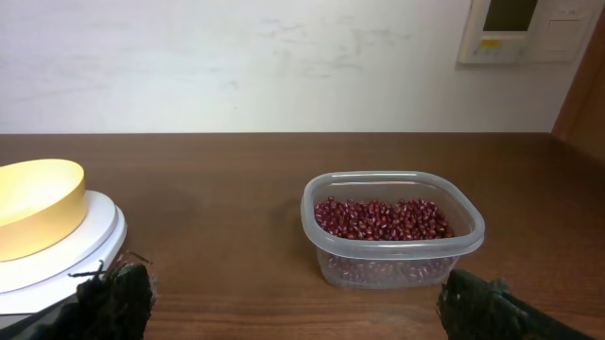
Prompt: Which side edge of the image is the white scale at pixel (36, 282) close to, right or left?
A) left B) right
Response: A

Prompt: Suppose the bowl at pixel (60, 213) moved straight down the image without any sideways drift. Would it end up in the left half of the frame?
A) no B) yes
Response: B

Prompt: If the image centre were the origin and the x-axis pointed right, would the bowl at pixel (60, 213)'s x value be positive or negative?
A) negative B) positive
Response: A

